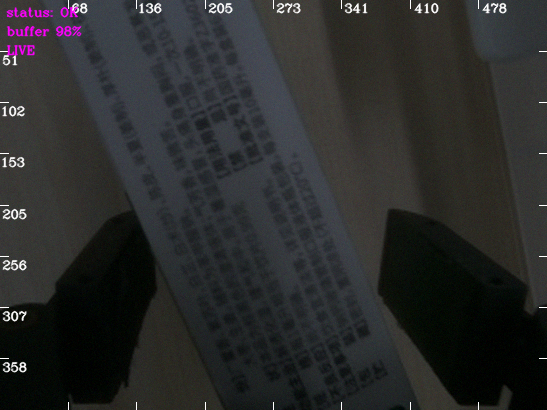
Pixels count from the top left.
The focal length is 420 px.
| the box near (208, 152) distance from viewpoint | 2.2 inches |
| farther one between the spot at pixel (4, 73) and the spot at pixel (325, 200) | The spot at pixel (4, 73) |
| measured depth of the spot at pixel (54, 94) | 5.5 inches |
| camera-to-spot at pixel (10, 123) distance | 5.4 inches |
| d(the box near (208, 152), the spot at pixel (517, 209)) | 6.1 inches |
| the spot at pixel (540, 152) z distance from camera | 6.7 inches |
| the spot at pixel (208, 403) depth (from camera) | 6.3 inches |
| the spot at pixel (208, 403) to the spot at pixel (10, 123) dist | 5.0 inches |
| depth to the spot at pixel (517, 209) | 6.8 inches |
